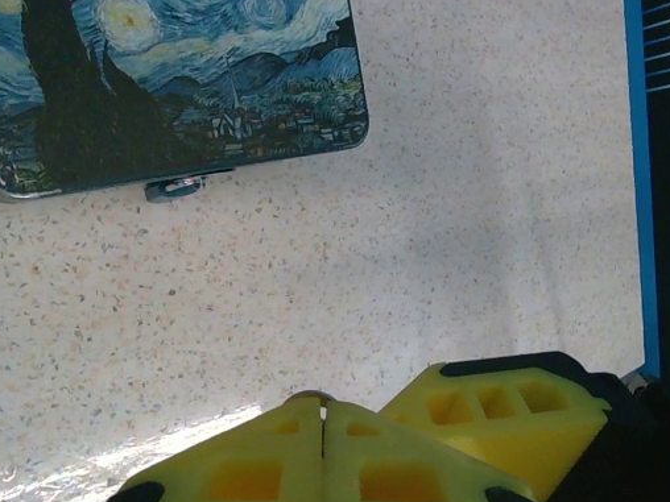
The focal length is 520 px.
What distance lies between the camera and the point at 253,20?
221mm

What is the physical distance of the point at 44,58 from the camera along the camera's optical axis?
17.4 cm

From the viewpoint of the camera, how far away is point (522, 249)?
46.8 centimetres

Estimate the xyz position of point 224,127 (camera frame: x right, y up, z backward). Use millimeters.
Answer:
(-47, 52, -215)

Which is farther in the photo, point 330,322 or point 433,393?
point 330,322

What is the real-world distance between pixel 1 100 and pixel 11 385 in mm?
138

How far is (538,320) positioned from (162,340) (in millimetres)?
352

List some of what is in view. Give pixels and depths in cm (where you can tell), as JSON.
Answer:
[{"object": "tiny grey padlock", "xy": [176, 187]}, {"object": "blue-and-yellow painted tin box", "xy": [145, 44], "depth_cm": 19.4}, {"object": "pale speckled tabletop", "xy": [462, 189], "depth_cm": 41.7}]

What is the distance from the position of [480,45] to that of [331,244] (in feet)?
0.740

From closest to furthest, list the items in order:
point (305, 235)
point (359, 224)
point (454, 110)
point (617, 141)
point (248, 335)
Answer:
point (248, 335), point (305, 235), point (359, 224), point (454, 110), point (617, 141)

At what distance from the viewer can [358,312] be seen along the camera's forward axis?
0.357 meters

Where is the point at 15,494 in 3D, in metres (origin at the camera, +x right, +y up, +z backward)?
(-0.151, -0.115, -0.236)

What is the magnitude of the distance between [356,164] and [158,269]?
0.152m

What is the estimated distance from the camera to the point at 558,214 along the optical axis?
0.501 meters

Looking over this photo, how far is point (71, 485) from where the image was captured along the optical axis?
0.823 ft

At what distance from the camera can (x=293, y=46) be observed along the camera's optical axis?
233 millimetres

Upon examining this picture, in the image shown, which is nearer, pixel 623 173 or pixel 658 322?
pixel 623 173

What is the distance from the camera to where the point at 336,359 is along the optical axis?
1.138 feet
